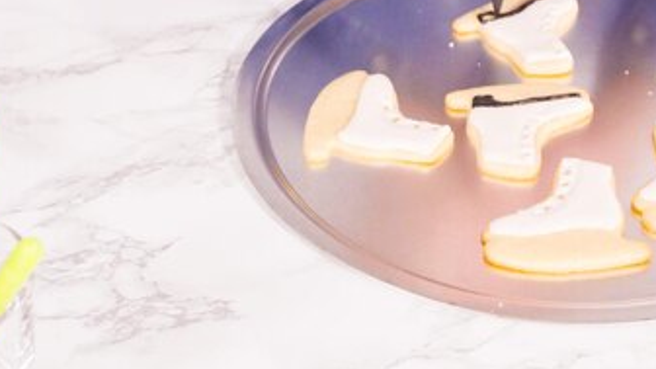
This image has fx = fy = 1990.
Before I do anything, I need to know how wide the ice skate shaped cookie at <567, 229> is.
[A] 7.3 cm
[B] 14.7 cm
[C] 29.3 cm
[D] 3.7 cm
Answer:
[A]
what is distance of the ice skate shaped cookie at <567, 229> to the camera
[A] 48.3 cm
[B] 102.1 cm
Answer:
[B]
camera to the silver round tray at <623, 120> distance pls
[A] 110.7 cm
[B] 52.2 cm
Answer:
[A]
